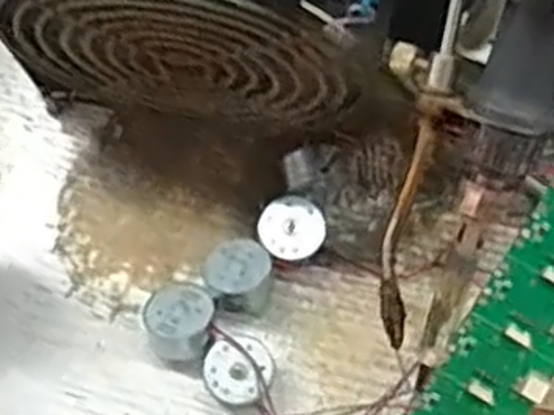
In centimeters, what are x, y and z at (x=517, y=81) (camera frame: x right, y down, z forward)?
(5.6, -2.9, 21.7)

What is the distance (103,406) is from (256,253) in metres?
0.076

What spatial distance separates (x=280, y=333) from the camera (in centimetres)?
33.1

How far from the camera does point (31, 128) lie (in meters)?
0.351

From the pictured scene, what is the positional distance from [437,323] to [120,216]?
143mm

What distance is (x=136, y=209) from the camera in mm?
345

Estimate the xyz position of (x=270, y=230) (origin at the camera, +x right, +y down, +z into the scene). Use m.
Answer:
(-0.002, 0.008, 0.328)

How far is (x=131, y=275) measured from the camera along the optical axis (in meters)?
0.336

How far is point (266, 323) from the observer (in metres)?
0.331

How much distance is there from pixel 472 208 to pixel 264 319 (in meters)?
0.122

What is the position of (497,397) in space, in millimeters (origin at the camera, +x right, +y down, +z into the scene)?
(64, 56, 271)

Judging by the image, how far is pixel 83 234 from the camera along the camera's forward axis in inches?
13.42

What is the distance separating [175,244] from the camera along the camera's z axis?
13.39 inches

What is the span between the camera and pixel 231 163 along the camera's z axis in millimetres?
345

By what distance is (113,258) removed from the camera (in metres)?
0.338
